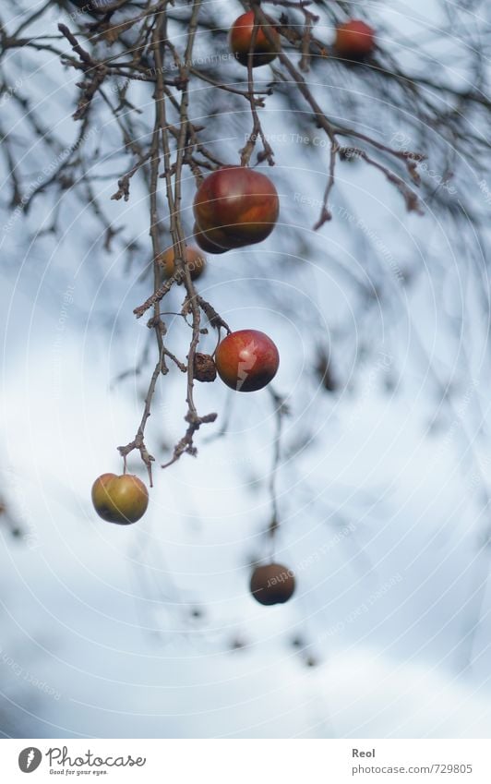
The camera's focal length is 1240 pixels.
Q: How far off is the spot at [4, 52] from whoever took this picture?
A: 1380 mm
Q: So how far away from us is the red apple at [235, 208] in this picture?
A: 972 mm
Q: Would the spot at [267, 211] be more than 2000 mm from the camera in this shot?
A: No
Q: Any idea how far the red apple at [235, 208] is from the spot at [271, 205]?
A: 33 mm
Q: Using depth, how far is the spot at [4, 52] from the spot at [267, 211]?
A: 539 mm
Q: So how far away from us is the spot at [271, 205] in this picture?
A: 988 mm
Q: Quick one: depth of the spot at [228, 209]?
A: 972 mm
